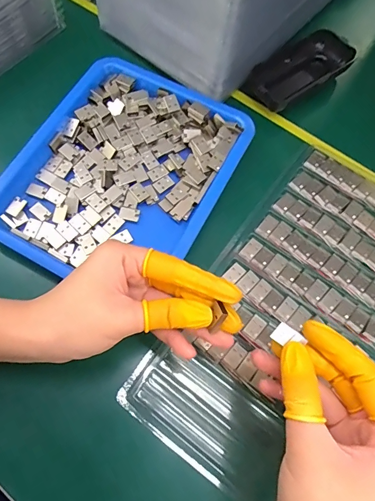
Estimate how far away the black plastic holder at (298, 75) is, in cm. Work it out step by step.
Opposite edges: (251, 97), (344, 40)
Physical span ≈ 11.1 cm
Apparent span = sqrt((344 - 251)^2 + (97 - 40)^2) = 109 px
Focal length ≈ 370 px
Depth = focal length * physical span / apparent span = 370 * 11.1 / 109 = 37.7 cm
